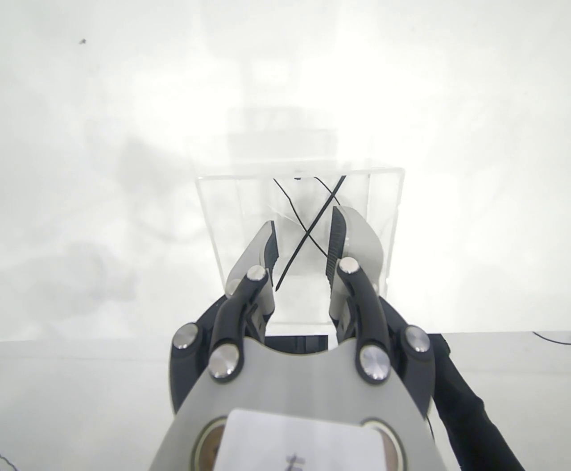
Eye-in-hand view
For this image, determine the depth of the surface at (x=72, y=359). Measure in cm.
Approx. 134.9 cm
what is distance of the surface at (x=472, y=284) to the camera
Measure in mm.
Approx. 161 mm
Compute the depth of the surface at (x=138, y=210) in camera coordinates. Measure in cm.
Approx. 14.9 cm
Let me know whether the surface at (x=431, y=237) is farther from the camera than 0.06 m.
Yes
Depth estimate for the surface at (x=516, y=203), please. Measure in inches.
Approx. 5.3 in
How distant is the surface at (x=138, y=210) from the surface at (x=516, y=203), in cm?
Approx. 26.7 cm
